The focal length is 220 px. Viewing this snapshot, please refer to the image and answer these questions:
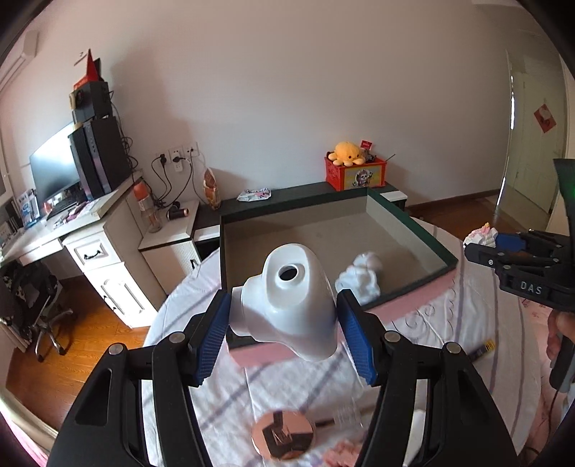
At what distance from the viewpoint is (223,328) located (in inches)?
3.76

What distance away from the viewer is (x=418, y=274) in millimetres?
274

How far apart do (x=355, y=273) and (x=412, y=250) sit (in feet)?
0.47

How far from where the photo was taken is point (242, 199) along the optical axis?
1.25 metres

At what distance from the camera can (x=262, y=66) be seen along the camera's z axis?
936 mm

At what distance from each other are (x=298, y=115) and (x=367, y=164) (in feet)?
1.59

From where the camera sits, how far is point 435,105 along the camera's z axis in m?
1.20

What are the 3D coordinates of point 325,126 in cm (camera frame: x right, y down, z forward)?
(25.6, -66.2, 119.4)

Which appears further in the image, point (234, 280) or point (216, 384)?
point (234, 280)

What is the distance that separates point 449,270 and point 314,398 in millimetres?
211

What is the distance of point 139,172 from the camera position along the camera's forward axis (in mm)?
1052

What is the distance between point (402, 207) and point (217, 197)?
108.2cm

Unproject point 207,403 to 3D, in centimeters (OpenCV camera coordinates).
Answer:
(-7.6, 16.8, 16.7)

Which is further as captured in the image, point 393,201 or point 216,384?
point 393,201

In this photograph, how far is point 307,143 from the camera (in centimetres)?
123.4

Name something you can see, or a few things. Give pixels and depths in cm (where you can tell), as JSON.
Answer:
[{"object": "figurine", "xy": [361, 277], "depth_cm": 22.5}, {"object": "round rose-gold disc", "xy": [284, 437]}, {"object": "white ceramic vase", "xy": [288, 298], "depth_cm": 8.7}, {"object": "desk", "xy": [83, 230]}]

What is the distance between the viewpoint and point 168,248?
973 mm

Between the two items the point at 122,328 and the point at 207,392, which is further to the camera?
the point at 122,328
